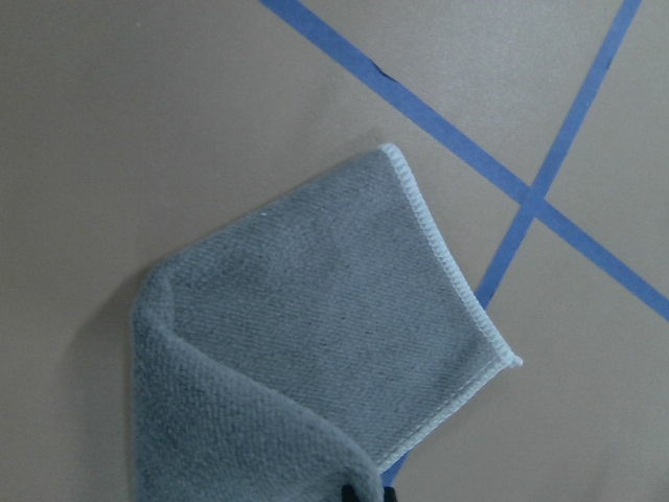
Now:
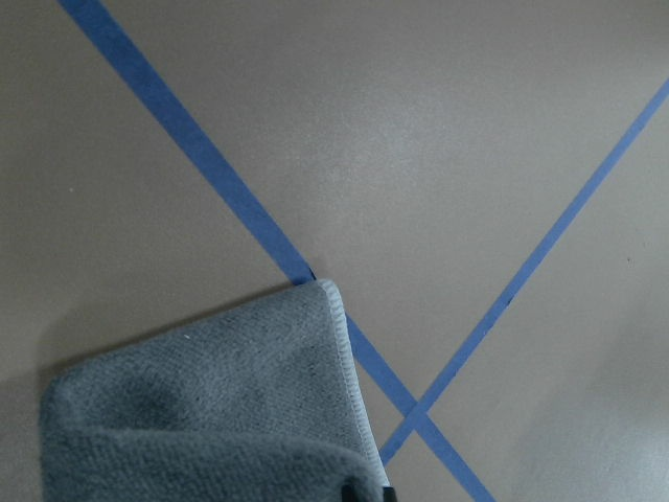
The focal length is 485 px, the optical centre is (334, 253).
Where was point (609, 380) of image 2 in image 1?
out of view
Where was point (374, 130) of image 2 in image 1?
out of view
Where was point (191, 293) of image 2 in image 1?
[268, 103]
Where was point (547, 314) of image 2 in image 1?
[661, 74]
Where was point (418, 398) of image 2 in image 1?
[531, 184]
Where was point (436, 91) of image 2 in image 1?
out of view
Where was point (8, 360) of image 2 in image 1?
[134, 182]
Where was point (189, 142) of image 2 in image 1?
out of view
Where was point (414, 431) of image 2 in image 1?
[535, 218]
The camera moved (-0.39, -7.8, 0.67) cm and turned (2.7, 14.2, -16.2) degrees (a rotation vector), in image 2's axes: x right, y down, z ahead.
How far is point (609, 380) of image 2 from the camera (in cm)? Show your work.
Same point in image 1: out of view, so can't triangulate
Estimated depth ~ 34.9 cm
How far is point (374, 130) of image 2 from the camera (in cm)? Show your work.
Same point in image 1: out of view, so can't triangulate
Estimated depth ~ 21.2 cm
